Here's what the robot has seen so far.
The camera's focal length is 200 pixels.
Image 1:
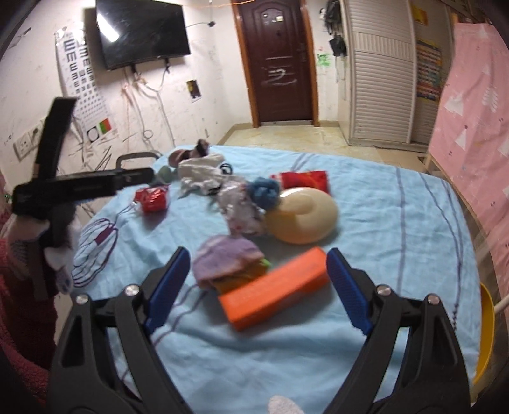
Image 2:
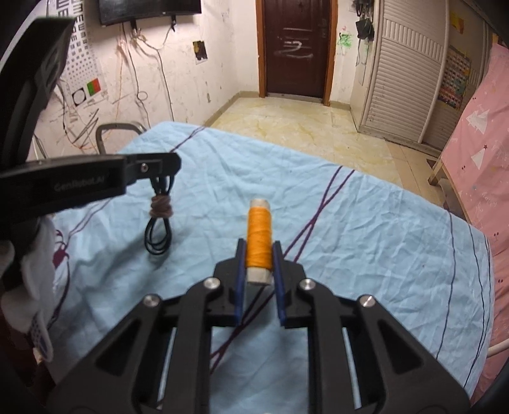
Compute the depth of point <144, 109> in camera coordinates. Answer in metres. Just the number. 0.964
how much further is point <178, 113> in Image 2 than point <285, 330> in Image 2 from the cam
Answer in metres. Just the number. 1.201
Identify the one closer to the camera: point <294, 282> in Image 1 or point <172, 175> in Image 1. point <294, 282> in Image 1
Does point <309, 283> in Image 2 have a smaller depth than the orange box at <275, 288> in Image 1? Yes
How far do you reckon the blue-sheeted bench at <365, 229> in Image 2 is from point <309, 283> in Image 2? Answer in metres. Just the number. 0.108
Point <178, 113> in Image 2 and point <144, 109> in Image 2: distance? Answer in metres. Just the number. 0.371
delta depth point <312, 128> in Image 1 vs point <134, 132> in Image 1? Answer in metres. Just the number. 1.368
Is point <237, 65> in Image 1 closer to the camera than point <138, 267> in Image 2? No
